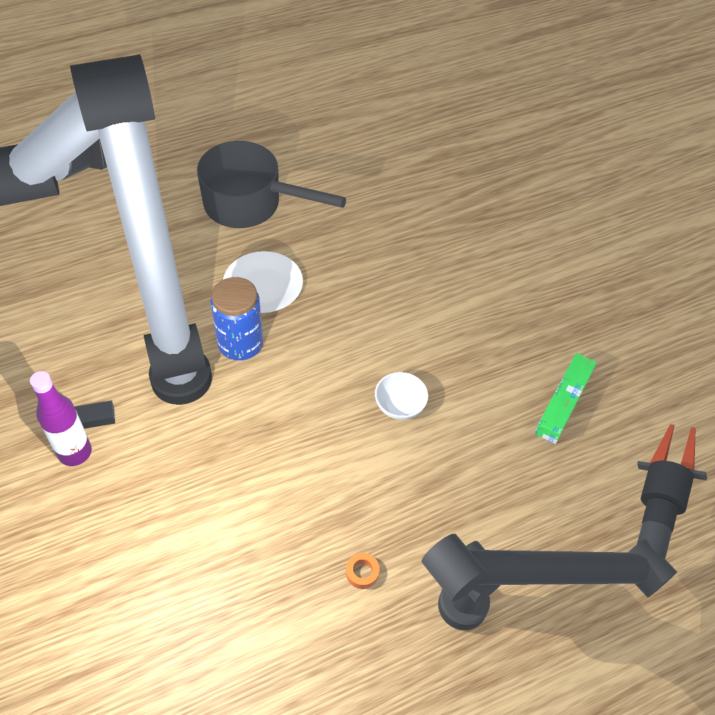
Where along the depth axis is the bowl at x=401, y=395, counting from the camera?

I'd estimate 1.61 m.

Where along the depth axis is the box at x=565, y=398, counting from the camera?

I'd estimate 1.58 m.

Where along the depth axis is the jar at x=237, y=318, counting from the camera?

I'd estimate 1.54 m.

